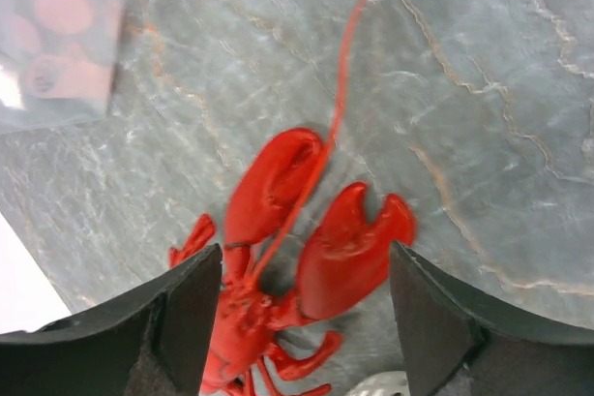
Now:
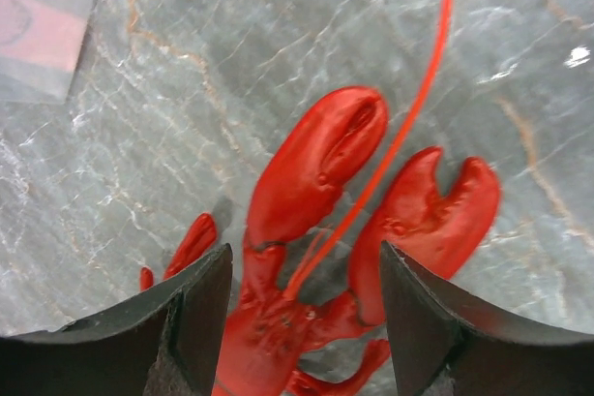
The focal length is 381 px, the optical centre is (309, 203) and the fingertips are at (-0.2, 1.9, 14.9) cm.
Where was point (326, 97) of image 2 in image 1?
[277, 136]
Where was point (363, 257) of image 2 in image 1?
[303, 264]
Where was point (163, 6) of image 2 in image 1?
[175, 58]
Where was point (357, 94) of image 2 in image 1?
[298, 136]
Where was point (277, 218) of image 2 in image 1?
[242, 226]
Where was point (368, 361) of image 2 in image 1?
[324, 347]
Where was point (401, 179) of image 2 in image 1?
[334, 206]
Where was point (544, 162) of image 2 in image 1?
[456, 203]
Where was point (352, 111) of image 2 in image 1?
[294, 150]
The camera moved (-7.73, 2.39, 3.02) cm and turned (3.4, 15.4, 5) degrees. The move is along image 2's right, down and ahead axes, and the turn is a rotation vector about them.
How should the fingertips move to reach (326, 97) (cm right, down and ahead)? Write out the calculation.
Match in image 1: (277, 136)
Lens distortion: small
Corrected for the turn = (277, 136) rotated by (-3.4, -15.4, -5) degrees = (164, 164)
Disparity in x = 164 − 326 = -162 px
Pixels from centre = 164 − 309 = -145 px
Depth = (focal length × move right − pixels from centre × move ahead) / disparity = (381 × (-7.73) − (-145) × 3.02) / (-162) = (-2945.13 − (-437.9)) / (-162) = -2507.23 / (-162) = 15.5 cm
Right of the camera = (x − centre x) × depth / focal length = (326 − 309) × 15.5 / 381 = 0.7 cm
Down from the camera = (y − centre y) × depth / focal length = (97 − 203) × 15.5 / 381 = -4.3 cm
From the fingertips = (right, down, depth) − fingertips = (0.7, -4.3, 15.5) − (-0.2, 1.9, 14.9) = (0.9, -6.2, 0.6) cm
Between the fingers? no
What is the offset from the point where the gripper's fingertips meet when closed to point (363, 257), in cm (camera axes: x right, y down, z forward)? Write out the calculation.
Match in image 1: (303, 264)
Lens distortion: small
Corrected for the turn = (303, 264) rotated by (-3.4, -15.4, -5) degrees = (204, 295)
Disparity in x = 204 − 363 = -159 px
Pixels from centre = 204 − 309 = -105 px
Depth = (focal length × move right − pixels from centre × move ahead) / disparity = (381 × (-7.73) − (-105) × 3.02) / (-159) = (-2945.13 − (-317.1)) / (-159) = -2628.03 / (-159) = 16.5 cm
Right of the camera = (x − centre x) × depth / focal length = (363 − 309) × 16.5 / 381 = 2.3 cm
Down from the camera = (y − centre y) × depth / focal length = (257 − 203) × 16.5 / 381 = 2.3 cm
From the fingertips = (right, down, depth) − fingertips = (2.3, 2.3, 16.5) − (-0.2, 1.9, 14.9) = (2.5, 0.4, 1.6) cm
Between the fingers? maybe
